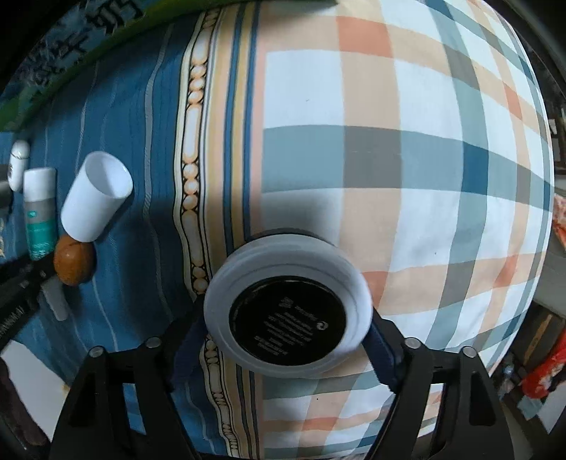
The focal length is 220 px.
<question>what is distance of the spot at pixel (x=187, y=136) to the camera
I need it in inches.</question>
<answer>3.2in</answer>
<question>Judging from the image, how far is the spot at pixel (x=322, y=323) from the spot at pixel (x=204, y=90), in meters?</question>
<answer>0.113m</answer>
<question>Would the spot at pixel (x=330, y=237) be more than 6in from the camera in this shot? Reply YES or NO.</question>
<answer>NO</answer>
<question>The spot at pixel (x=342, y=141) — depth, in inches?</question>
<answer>3.3in</answer>
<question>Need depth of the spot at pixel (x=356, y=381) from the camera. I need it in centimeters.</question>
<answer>11.8cm</answer>
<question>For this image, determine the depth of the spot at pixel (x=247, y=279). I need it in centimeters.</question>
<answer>8.0cm</answer>
